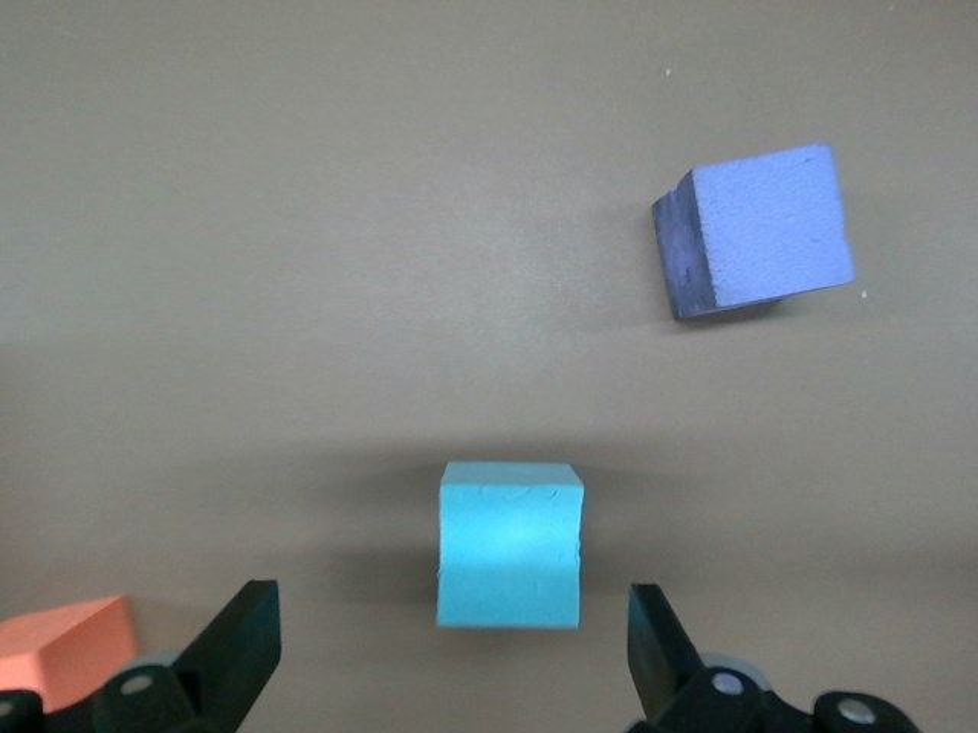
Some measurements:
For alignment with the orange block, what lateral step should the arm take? left: 17.8 centimeters
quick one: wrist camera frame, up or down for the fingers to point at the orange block down
